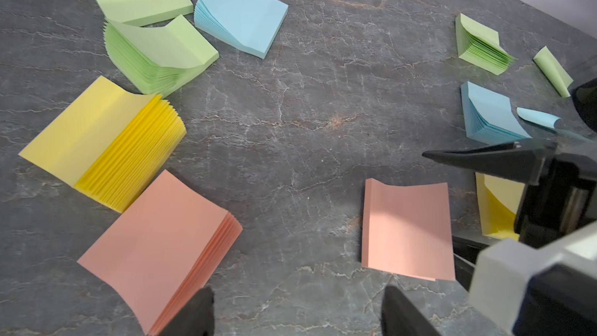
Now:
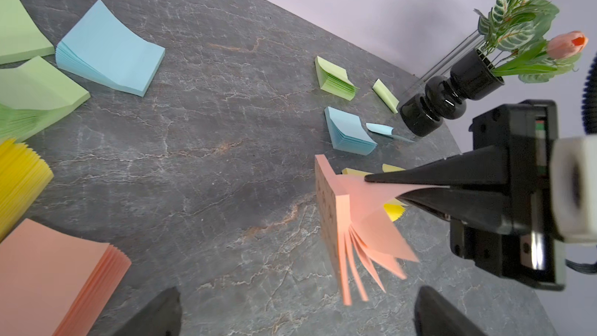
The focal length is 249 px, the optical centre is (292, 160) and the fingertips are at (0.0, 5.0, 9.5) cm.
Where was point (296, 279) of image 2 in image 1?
[401, 287]
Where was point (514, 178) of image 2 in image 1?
out of view
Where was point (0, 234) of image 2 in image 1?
[147, 179]
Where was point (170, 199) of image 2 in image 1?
[280, 171]
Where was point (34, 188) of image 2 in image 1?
[172, 142]
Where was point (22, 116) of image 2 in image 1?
[166, 73]
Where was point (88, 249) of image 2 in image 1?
[212, 209]
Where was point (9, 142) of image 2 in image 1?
[157, 97]
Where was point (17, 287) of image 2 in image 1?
[157, 232]
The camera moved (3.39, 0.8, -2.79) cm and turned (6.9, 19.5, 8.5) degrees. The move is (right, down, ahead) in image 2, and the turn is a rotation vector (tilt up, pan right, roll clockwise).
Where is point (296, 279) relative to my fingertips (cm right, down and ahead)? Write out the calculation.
In image 1: (401, 287)
Lens distortion: small
Without the rotation = (401, 287) rotated by (-6.9, -19.5, -8.5) degrees = (333, 301)
Parallax in x = 333 - 296 = 37 px
Pixels from centre = 333 - 292 = 41 px
Depth = (focal length · move right - pixels from centre · move ahead) / parallax = (249 · 3.39 - 41 · (-2.79)) / 37 = (844.11 - (-114.39)) / 37 = 958.5 / 37 = 25.9 cm
Right of the camera ≈ 0.4 cm
Down from the camera ≈ 11.5 cm
From the fingertips = (right, down, depth) - fingertips = (0.4, 11.5, 25.9) - (0.0, 5.0, 9.5) = (0.4, 6.5, 16.4) cm
Would the fingertips close on that exact spot? no
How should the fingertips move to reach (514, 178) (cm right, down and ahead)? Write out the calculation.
In image 1: out of view, so can't triangulate
Depth by eye ≈ 13.4 cm
Right of the camera = (x - centre x) · depth / focal length = (514 - 292) · 13.4 / 249 = 11.9 cm
Down from the camera = (y - centre y) · depth / focal length = (178 - 160) · 13.4 / 249 = 1.0 cm
From the fingertips = (right, down, depth) - fingertips = (11.9, 1.0, 13.4) - (0.0, 5.0, 9.5) = (11.9, -4.0, 3.9) cm
Would the fingertips close on that exact spot? no
